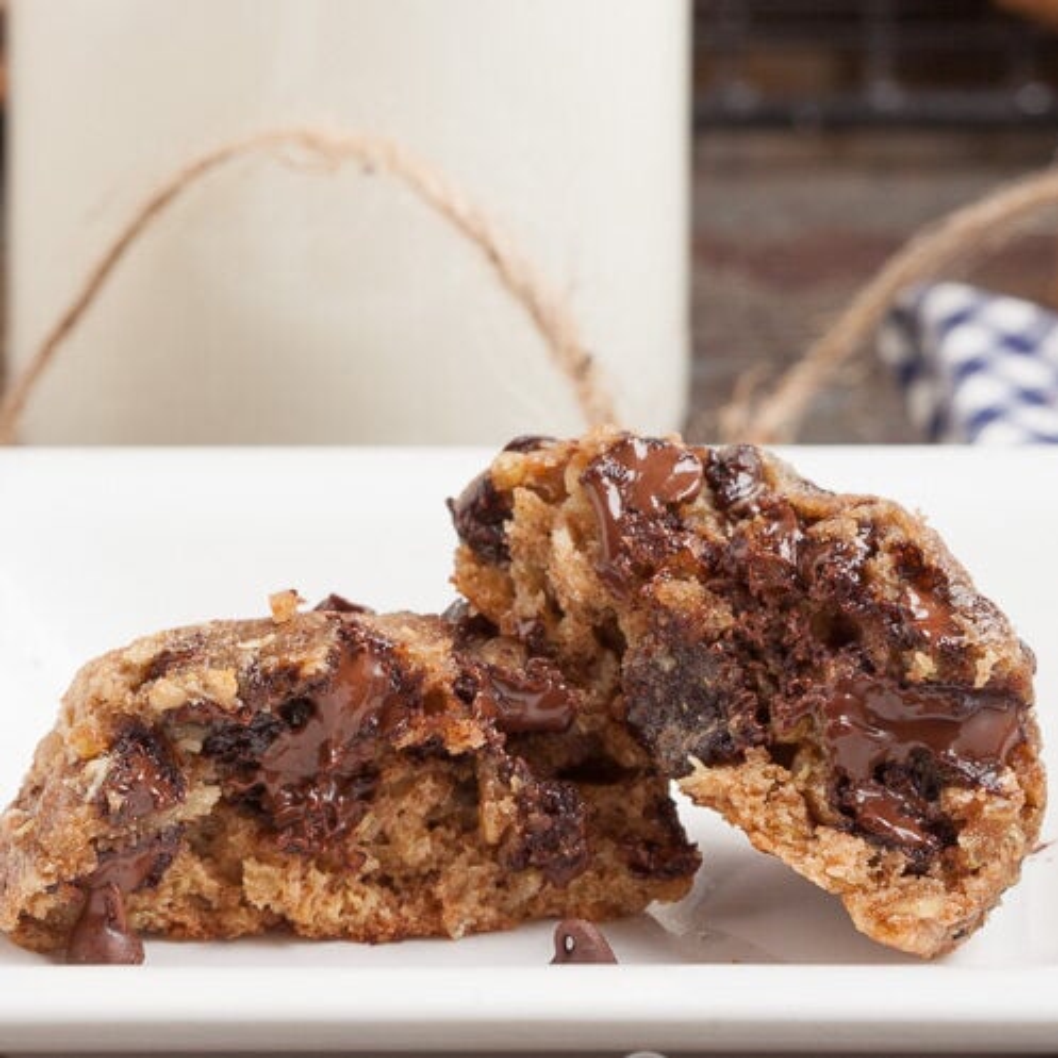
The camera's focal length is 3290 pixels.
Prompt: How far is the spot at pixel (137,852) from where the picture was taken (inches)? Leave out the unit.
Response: 14.6

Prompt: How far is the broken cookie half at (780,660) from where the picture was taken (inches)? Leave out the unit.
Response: 14.5

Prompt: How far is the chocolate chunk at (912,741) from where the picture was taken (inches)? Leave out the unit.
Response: 14.3

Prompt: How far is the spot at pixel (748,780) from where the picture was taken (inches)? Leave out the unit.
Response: 14.5

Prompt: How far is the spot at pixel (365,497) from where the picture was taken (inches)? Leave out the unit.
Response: 18.7

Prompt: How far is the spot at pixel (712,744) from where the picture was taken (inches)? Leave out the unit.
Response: 14.6

